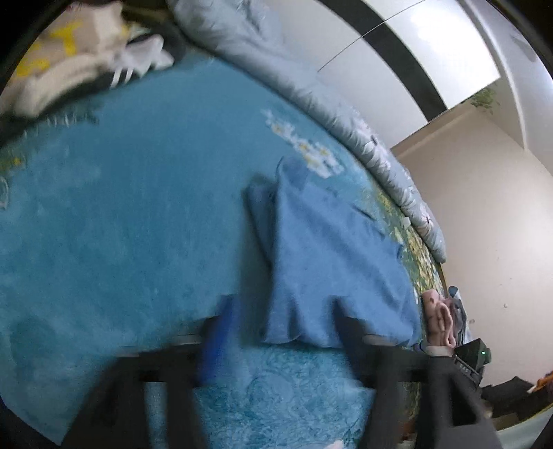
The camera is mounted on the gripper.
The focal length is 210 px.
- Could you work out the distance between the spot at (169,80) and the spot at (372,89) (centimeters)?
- The spot at (169,80) and the spot at (372,89) sit about 174.5 cm from each other.
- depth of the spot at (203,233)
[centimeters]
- The z-distance from the camera to the spot at (203,233) is 17.2 cm.
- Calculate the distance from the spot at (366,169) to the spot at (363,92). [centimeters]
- The distance of the spot at (366,169) from the spot at (363,92) is about 127.7 cm.
